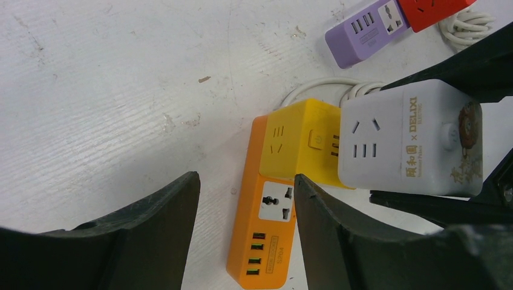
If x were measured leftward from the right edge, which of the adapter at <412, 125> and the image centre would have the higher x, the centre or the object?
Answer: The centre
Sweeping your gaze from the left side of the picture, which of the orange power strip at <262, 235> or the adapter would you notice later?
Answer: The adapter
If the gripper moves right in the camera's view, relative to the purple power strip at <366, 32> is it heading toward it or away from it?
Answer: Toward it
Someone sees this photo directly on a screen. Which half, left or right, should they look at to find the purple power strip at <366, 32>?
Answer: Right
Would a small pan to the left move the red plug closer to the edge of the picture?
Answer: Yes
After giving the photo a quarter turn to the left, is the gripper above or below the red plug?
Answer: Below
